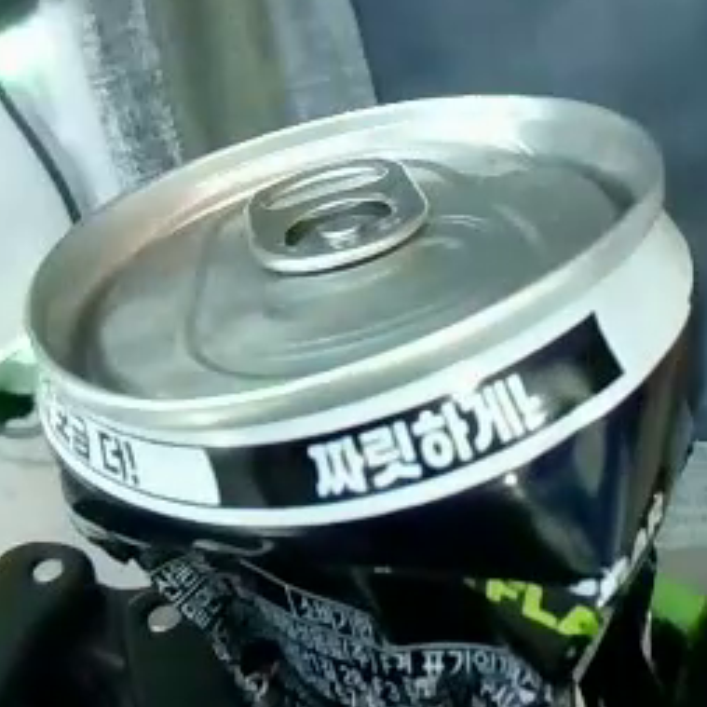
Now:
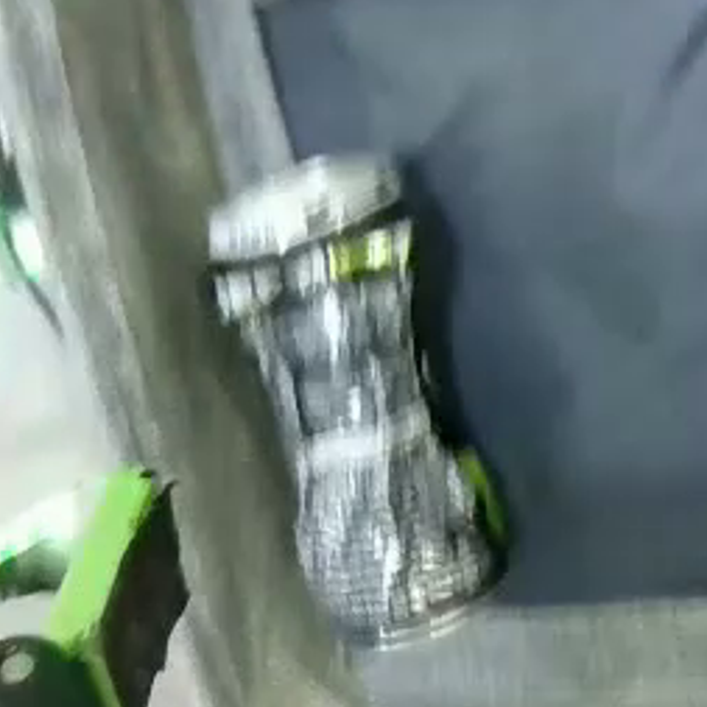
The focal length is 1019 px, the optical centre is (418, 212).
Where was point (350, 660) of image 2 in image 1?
hidden
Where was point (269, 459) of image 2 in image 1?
hidden
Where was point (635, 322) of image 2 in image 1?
[704, 165]
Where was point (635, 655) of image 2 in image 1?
[673, 499]
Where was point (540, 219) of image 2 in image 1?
[613, 54]
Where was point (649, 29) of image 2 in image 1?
out of view
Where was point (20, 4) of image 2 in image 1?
out of view
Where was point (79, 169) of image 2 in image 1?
out of view
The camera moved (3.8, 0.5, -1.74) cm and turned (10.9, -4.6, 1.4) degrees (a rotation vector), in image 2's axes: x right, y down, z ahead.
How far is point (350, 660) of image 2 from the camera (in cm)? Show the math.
In image 1: hidden, so can't triangulate
Estimated depth ≈ 32.5 cm
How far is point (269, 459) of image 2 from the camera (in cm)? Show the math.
In image 1: hidden, so can't triangulate
Estimated depth ≈ 31.8 cm
